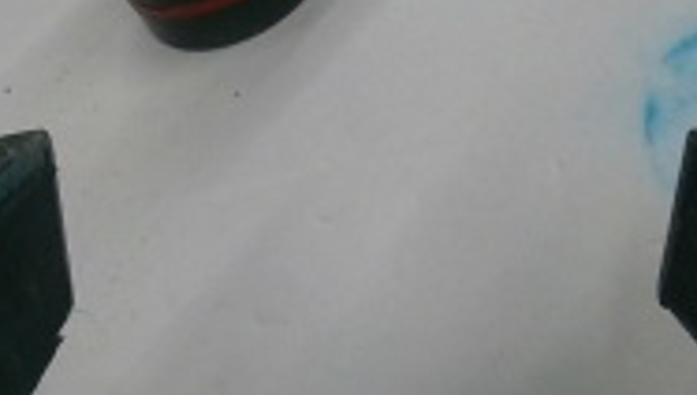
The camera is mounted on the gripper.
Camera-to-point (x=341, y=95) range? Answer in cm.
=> approximately 17.7 cm
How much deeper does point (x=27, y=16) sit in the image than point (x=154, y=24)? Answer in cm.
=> approximately 3.7 cm
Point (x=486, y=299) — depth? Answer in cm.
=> approximately 13.9 cm
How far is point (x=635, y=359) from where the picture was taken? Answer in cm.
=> approximately 12.5 cm
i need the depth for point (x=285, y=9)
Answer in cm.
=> approximately 19.6 cm
